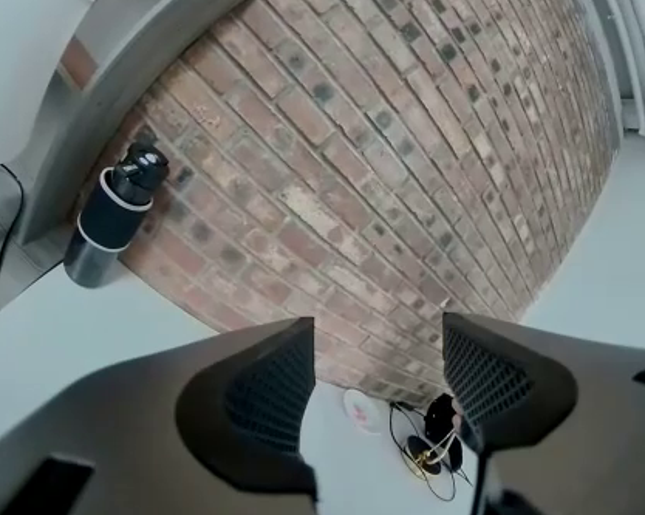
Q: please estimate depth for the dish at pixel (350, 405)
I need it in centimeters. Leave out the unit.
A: 63.3
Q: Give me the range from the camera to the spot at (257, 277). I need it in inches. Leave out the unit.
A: 19.4
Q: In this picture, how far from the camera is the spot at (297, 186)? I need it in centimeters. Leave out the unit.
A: 42.5
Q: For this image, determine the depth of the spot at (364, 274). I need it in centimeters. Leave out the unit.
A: 53.4
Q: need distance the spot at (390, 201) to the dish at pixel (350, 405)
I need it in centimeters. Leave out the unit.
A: 56.9
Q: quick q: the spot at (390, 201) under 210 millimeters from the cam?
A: no
